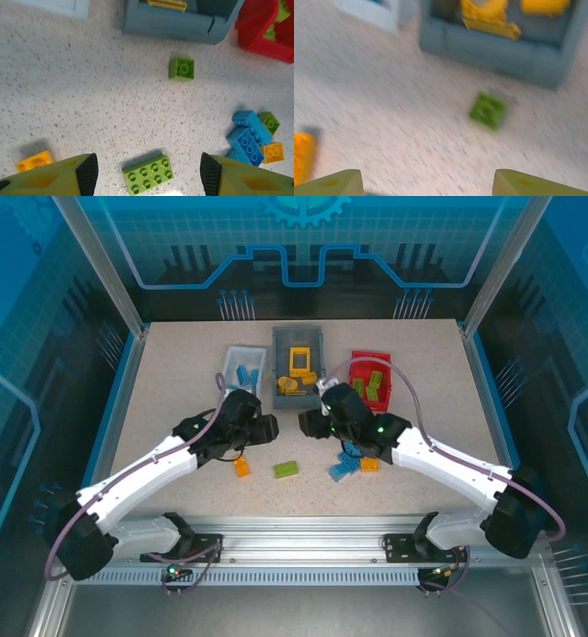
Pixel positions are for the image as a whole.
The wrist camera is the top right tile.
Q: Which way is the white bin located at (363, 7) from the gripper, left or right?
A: I'd say left.
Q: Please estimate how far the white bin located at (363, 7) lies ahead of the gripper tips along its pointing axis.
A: I'd say 28.3 centimeters.
